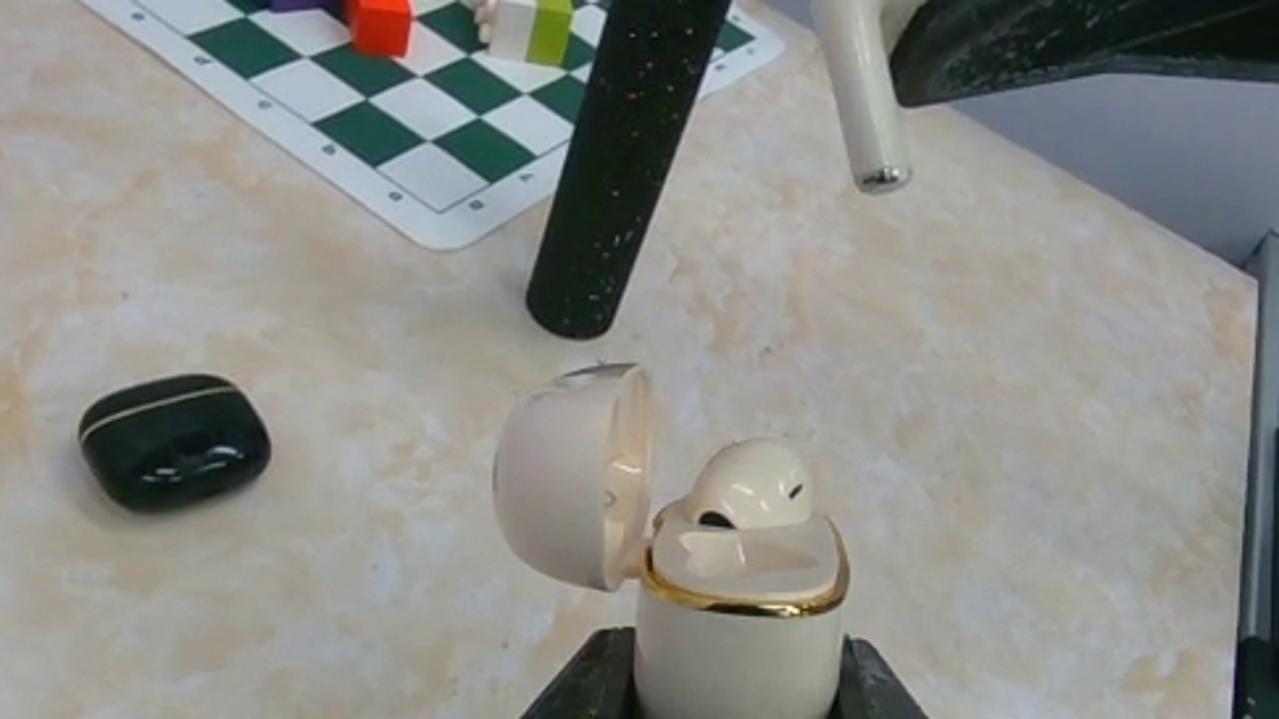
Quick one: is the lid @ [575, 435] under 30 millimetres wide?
yep
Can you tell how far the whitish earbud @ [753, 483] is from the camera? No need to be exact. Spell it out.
one hundred twenty-two millimetres
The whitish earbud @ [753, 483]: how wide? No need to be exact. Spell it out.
thirteen millimetres
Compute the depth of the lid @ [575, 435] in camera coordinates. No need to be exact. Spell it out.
one hundred twelve millimetres
